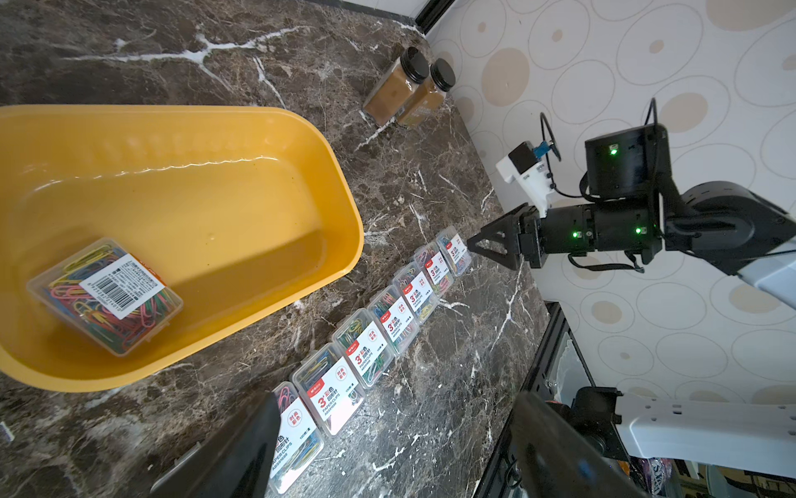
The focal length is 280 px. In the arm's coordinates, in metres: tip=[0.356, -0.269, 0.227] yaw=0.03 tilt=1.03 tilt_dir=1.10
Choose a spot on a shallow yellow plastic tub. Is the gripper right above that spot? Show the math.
Shallow yellow plastic tub: at (217, 191)
Spot straight below the gripper: (247, 383)
Offset right in the image ≈ -0.059 m
Offset up in the image ≈ 0.161 m
Image right, in the arm's axes = (cos(yaw), sin(yaw)) = (cos(0.03), sin(0.03)) = (1.000, 0.030)
Image up, in the arm's axes = (-sin(yaw), cos(yaw)) = (-0.030, 1.000)
Move = offset right * image right + offset up * image up = -0.059 * (1.000, 0.030) + 0.161 * (-0.030, 1.000) = (-0.064, 0.159) m
Goal = tip + move = (0.356, -0.269) + (-0.064, 0.159) = (0.292, -0.110) m
Length of the move = sqrt((-0.064)^2 + 0.159^2) = 0.171 m
Lined up (within 0.02 m)? 0.171 >= 0.02, so no
